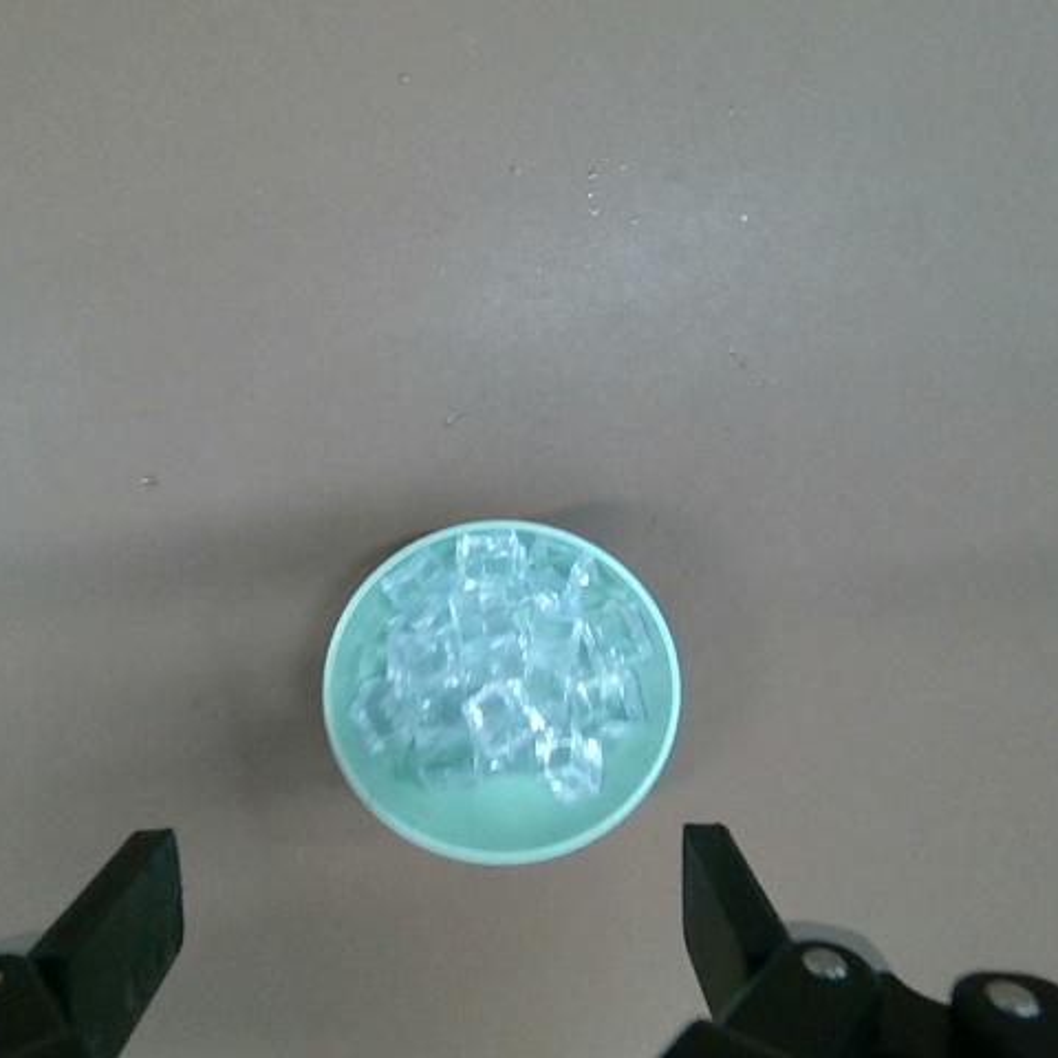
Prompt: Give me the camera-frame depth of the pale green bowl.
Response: About 34.1 centimeters from the camera.

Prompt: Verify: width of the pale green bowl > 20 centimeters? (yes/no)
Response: no

